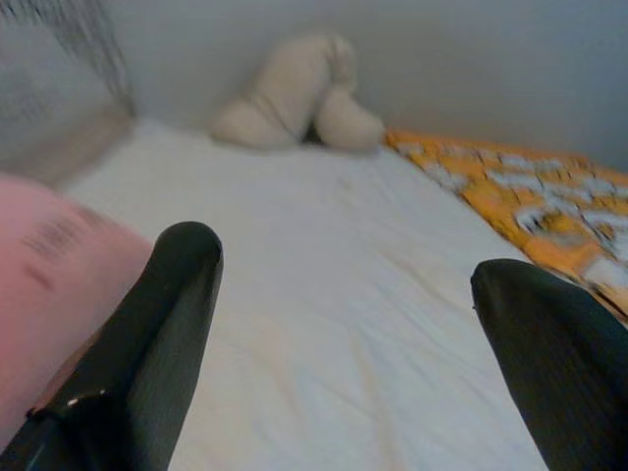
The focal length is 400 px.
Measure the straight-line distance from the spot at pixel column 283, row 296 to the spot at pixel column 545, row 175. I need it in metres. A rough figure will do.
0.97 metres
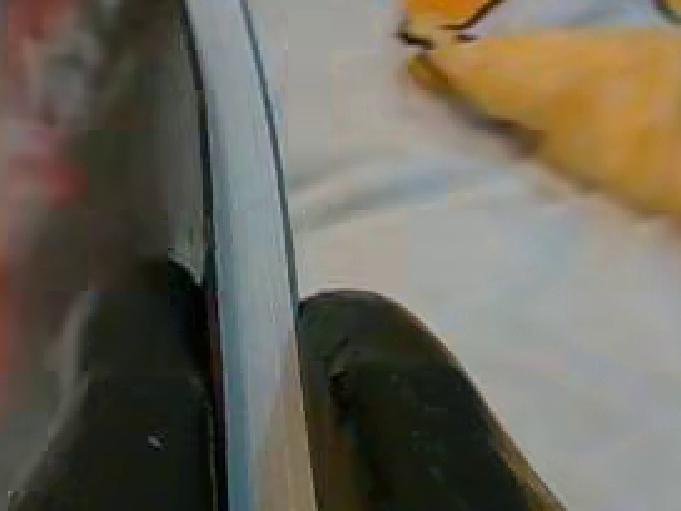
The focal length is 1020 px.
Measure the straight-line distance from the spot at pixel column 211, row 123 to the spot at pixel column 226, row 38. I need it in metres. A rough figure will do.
0.01 metres
